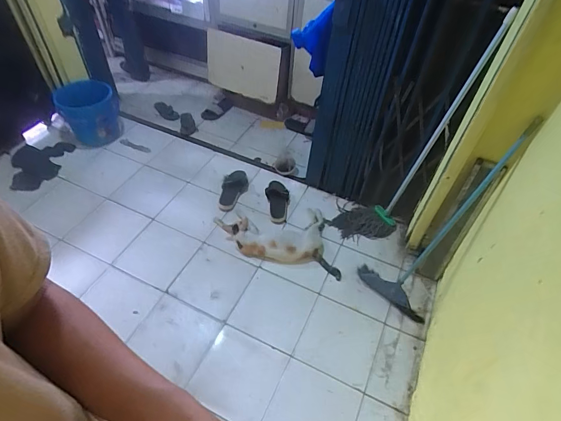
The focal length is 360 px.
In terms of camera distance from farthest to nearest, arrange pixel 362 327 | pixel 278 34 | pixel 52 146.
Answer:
pixel 278 34, pixel 52 146, pixel 362 327

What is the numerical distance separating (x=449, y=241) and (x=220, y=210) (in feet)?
3.46

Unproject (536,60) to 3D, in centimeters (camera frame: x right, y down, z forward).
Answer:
(76.5, -44.7, 107.3)

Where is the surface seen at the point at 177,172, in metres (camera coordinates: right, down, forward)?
(-0.555, -0.203, 1.932)

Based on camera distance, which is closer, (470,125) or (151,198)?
(470,125)

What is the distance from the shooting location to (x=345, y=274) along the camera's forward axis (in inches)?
66.26

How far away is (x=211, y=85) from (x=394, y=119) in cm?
125.3

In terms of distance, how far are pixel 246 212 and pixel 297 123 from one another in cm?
87.9

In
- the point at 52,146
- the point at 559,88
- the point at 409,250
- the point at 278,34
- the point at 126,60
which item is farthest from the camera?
the point at 126,60

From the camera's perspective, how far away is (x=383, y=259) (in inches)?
67.34

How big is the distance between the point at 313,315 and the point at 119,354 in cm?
123.0

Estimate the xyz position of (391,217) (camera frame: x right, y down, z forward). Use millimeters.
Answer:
(566, 35, 1835)

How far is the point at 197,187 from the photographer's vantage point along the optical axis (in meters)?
1.87

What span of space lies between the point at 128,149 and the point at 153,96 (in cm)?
49.1

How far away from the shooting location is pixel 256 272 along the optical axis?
1.60 metres

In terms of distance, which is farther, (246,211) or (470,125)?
(246,211)

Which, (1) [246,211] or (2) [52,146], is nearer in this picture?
(1) [246,211]

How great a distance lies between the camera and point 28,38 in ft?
5.93

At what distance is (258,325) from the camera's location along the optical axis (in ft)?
4.83

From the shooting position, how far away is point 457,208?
4.675ft

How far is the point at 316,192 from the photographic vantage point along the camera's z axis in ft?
6.38

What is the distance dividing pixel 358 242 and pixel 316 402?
0.75 metres

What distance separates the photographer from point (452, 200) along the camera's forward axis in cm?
148.3
